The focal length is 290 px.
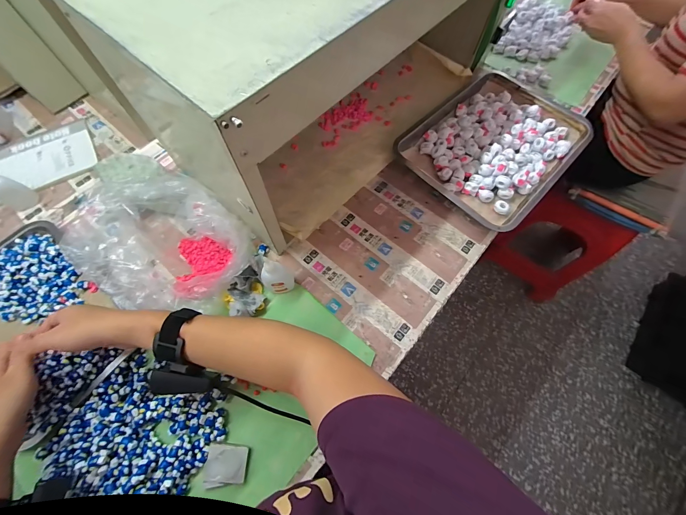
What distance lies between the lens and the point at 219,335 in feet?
1.04

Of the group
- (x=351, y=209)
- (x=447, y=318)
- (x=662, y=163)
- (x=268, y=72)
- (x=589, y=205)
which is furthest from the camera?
(x=447, y=318)

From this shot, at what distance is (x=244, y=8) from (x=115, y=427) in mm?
508

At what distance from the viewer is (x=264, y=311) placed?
44.6 cm

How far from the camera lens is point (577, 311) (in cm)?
106.9

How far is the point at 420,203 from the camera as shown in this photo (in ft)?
1.76

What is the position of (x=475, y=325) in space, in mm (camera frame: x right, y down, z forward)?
(498, 256, 1105)

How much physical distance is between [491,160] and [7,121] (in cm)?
95.6

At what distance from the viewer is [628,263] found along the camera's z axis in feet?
3.70

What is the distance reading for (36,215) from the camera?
0.54m

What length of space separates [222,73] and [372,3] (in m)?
0.17

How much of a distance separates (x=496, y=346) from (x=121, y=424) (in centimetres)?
108.5

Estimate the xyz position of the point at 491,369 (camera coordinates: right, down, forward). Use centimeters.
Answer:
(51.9, 38.8, 102.3)

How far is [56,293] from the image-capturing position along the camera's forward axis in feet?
1.51

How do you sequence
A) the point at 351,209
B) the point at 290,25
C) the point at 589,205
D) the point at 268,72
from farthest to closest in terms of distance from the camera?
the point at 589,205 → the point at 351,209 → the point at 290,25 → the point at 268,72

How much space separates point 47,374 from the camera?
377 mm

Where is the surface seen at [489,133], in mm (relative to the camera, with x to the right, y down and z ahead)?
(285, -240, 569)

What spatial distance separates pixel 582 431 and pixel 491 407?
0.27 meters

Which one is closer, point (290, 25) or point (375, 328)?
point (290, 25)

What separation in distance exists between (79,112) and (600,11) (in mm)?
1107

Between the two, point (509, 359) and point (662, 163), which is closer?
point (662, 163)

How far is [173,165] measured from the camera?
1.862 feet
